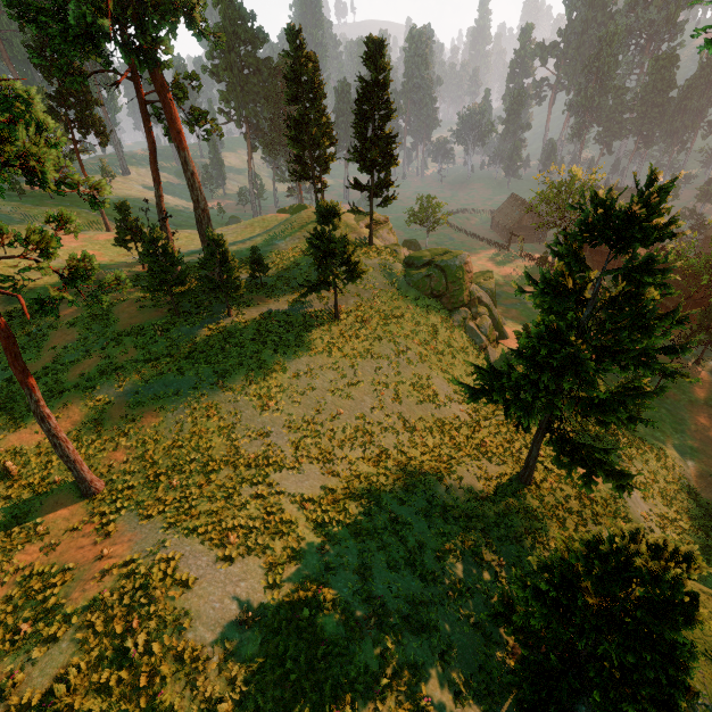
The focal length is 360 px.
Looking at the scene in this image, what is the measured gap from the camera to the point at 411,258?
33564 mm

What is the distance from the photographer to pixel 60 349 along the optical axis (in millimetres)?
24269

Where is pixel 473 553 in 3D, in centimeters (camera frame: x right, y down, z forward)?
(526, 883, 1630)

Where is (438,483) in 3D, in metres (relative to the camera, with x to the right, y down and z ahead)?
(4.47, 6.93, 19.75)

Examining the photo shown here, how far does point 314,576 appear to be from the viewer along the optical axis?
12857mm

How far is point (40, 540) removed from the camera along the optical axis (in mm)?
15111

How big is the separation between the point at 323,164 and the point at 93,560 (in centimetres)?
3696

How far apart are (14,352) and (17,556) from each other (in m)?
8.28

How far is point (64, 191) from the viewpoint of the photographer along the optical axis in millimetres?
9968

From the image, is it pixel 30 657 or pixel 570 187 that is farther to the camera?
pixel 570 187

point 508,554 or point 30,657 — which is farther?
point 508,554

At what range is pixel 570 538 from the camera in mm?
18814

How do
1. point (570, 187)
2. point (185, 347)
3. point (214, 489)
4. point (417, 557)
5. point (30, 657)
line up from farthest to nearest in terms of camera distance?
point (570, 187)
point (185, 347)
point (214, 489)
point (417, 557)
point (30, 657)

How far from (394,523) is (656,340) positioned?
41.7 ft

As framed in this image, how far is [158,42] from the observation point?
19485 mm

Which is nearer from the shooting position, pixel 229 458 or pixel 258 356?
pixel 229 458

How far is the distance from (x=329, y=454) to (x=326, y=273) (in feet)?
39.6

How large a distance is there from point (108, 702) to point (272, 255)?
33.8 meters

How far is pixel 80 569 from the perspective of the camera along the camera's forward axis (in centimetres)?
1309

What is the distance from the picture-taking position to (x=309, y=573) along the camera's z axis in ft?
42.3

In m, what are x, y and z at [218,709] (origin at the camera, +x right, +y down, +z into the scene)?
(-3.33, 8.55, 8.87)

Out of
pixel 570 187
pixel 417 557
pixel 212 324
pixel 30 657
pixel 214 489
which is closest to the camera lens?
pixel 30 657

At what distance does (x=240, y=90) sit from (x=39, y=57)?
62.8 m
